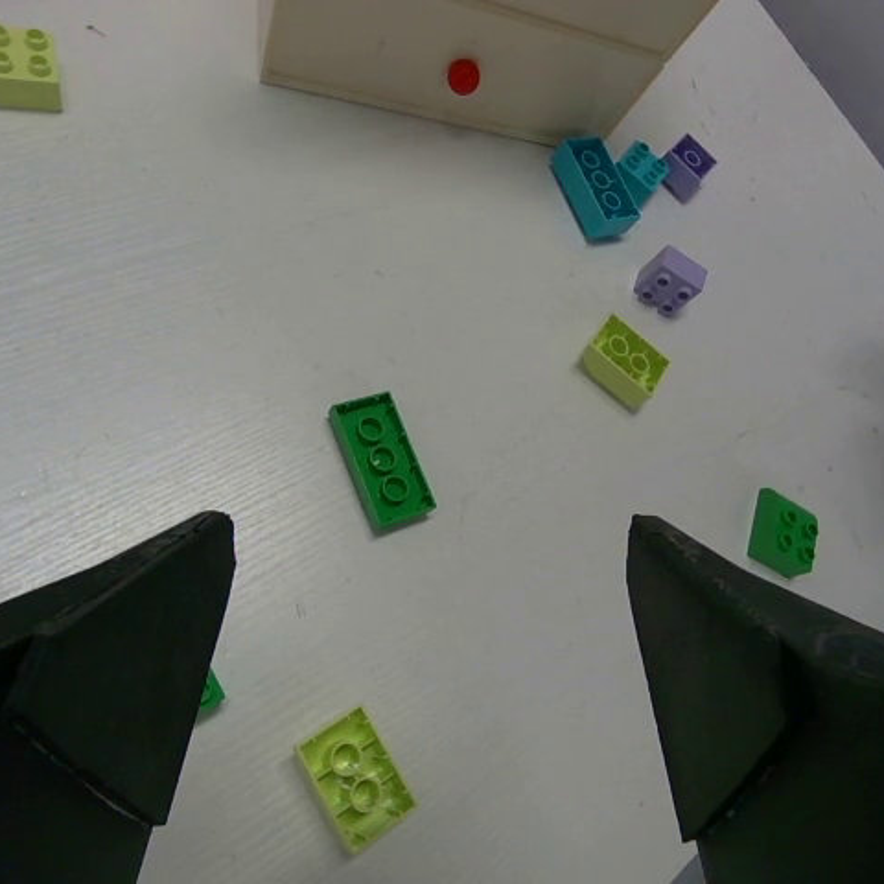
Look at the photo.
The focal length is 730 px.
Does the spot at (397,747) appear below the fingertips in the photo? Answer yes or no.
Yes
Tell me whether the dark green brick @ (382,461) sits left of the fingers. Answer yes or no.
Yes
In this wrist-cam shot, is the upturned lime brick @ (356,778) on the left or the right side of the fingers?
Left
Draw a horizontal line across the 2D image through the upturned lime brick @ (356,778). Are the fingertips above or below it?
Above
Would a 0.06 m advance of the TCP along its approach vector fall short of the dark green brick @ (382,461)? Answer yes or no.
Yes
